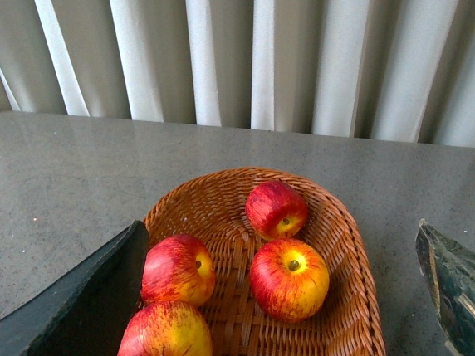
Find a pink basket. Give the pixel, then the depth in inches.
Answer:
I can't find the pink basket in this picture.
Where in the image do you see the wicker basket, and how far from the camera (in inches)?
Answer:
[353, 267], 12.0 inches
